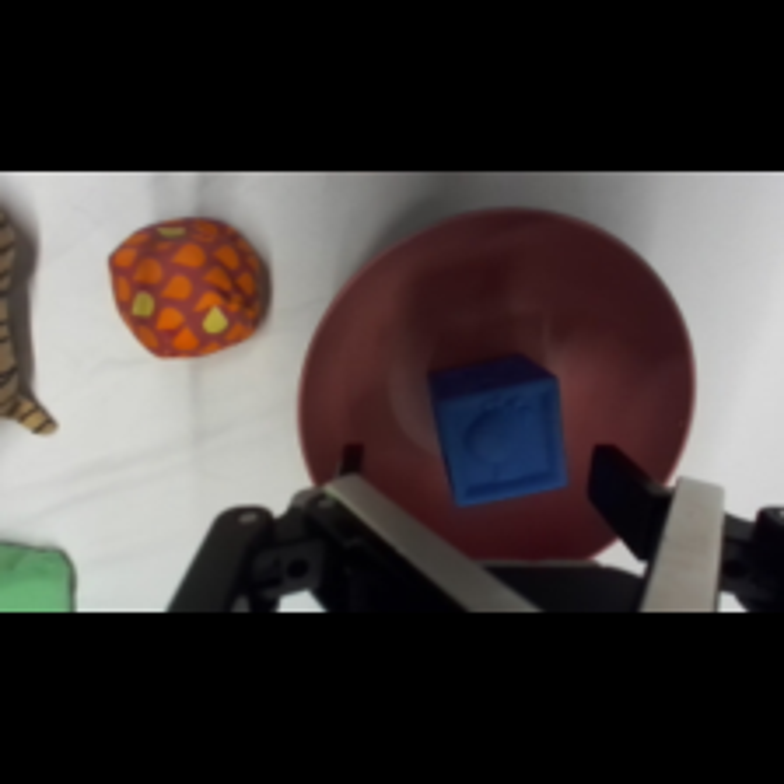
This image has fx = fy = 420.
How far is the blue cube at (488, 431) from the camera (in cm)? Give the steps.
Real size: about 5.7 cm
Endpoints: (438, 441), (559, 417)
Apparent size = sqrt((559 - 438)^2 + (441 - 417)^2) = 123 px
Distance from the camera = focal length * real size / apparent size = 420 * 5.7 / 123 = 19.5 cm
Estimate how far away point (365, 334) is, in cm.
21.5
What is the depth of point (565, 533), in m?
0.22
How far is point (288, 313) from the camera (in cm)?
23.2
